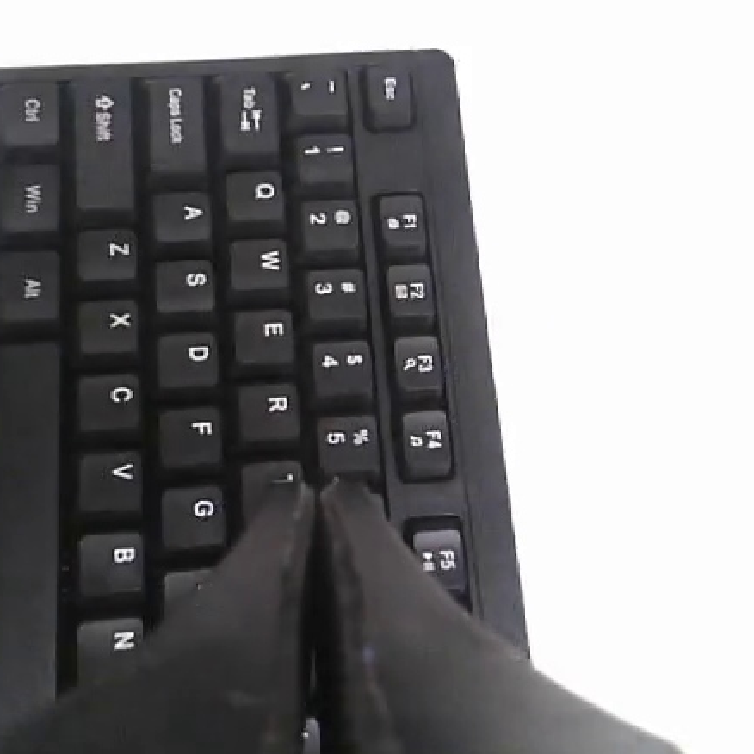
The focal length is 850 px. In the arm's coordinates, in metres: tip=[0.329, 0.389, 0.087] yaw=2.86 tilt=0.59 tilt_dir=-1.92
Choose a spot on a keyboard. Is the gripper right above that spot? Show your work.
Keyboard: at (200, 293)
Where the gripper would land: (286, 572)
Error right in the image ≈ -0.023 m
Error up in the image ≈ 0.067 m
Image right, in the arm's axes = (cos(yaw), sin(yaw)) = (cos(2.86), sin(2.86)) = (-0.961, 0.278)
Image up, in the arm's axes = (-sin(yaw), cos(yaw)) = (-0.278, -0.961)
Move = error right × image right + error up × image up = -0.023 × (-0.961, 0.278) + 0.067 × (-0.278, -0.961) = (0.003, -0.071) m
New position = tip + move = (0.329, 0.389) + (0.003, -0.071) = (0.332, 0.318) m
Length of the move = √(0.003² + (-0.071)²) = 0.071 m
Lined up (within 0.02 m)? 0.071 ≥ 0.02, so no
